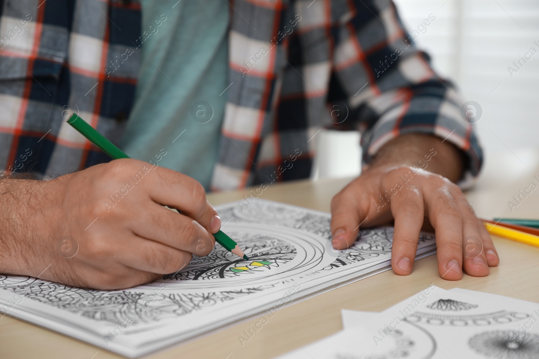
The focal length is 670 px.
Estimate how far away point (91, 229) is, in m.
0.418
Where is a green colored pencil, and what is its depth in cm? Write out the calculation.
Position in the image: (121, 154)
Endpoints: (70, 116), (247, 259)
Apparent size = √((247 - 70)² + (259 - 116)²) = 228 px
True size ≈ 15.5 cm
Depth = focal length × true size / apparent size = 670 × 15.5 / 228 = 45.5 cm
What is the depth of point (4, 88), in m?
0.676
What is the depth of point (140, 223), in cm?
42.0
